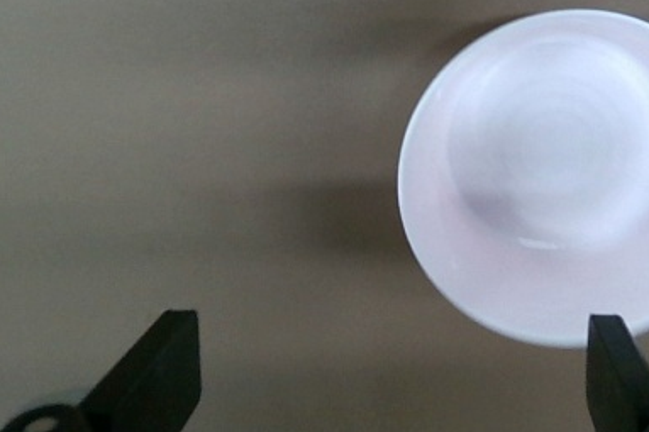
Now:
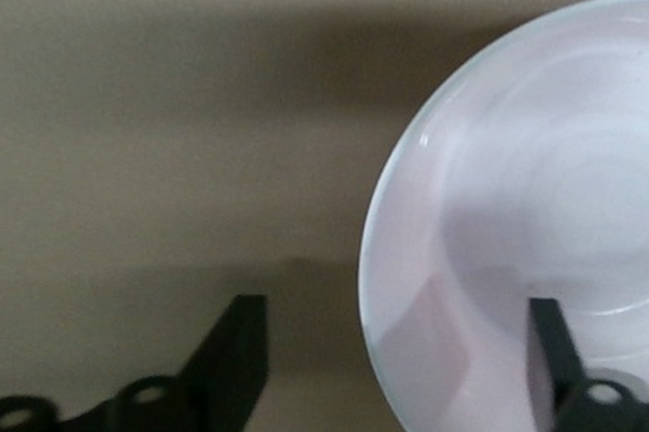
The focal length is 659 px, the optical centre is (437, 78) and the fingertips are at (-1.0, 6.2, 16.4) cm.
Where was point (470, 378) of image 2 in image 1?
[469, 254]
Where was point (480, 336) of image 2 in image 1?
[473, 226]
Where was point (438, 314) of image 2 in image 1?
[446, 213]
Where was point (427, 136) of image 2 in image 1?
[440, 94]
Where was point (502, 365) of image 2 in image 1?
[490, 248]
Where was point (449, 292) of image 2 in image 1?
[453, 197]
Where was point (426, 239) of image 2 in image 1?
[438, 164]
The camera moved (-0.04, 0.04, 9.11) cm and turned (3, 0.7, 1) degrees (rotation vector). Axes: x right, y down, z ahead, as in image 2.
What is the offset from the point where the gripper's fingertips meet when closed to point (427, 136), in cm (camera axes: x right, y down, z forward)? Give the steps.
Match in image 1: (440, 94)
Lens distortion: small
Corrected for the turn = (440, 94) rotated by (-3, -0.7, -1) degrees = (433, 129)
Parallax in y = 129 - 136 = -7 px, too small to triangulate
Depth by eye ≈ 16.8 cm
Right of the camera = (x - centre x) × depth / focal length = (427 - 437) × 16.8 / 659 = -0.3 cm
Down from the camera = (y - centre y) × depth / focal length = (136 - 78) × 16.8 / 659 = 1.5 cm
From the fingertips = (right, down, depth) - fingertips = (-0.3, 1.5, 16.8) - (-1.0, 6.2, 16.4) = (0.7, -4.7, 0.4) cm
If I closed now, would that point be between the fingertips? no
